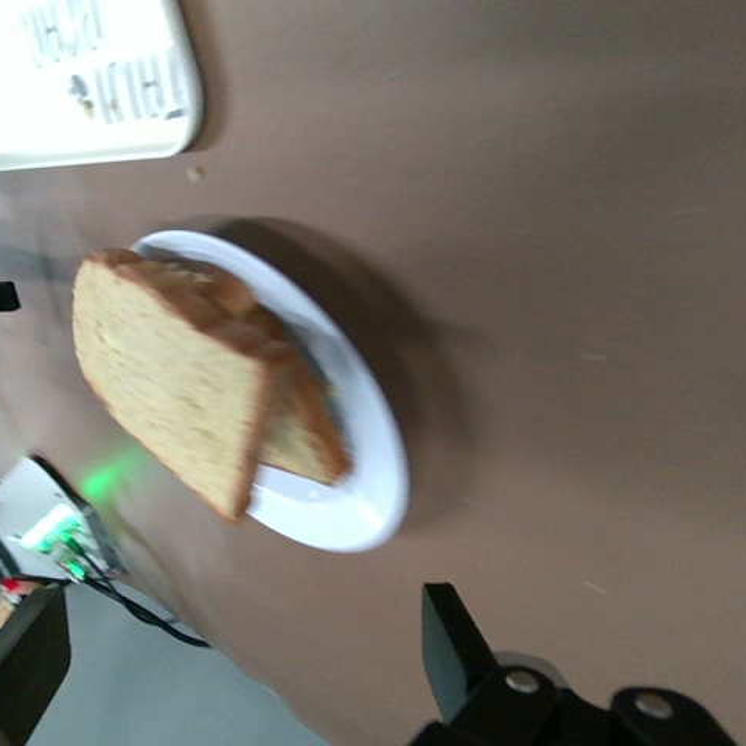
Operator: Determine the displacement, expressed in the gripper frame, that brings the fingertips to the slice at pixel (191, 379). In mm, please.
Robot: 33mm to the left, 42mm up and 133mm forward
Operator: Camera view: the plate at pixel (353, 513) left or right of the gripper?
Robot: Right
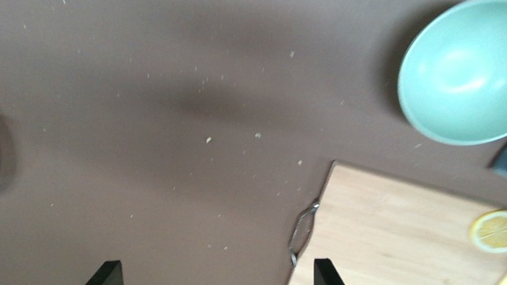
Operator: Camera view: the cutting board at pixel (392, 233) left or right of the gripper?
Robot: Right
